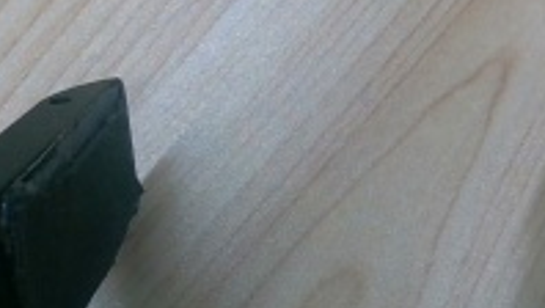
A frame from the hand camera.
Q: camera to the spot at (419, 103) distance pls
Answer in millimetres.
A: about 106 mm
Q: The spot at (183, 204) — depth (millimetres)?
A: about 103 mm
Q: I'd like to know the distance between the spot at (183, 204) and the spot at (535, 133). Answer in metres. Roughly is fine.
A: about 0.06 m
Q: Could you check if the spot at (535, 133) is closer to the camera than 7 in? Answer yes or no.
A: yes
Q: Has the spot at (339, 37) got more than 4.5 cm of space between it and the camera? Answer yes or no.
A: yes
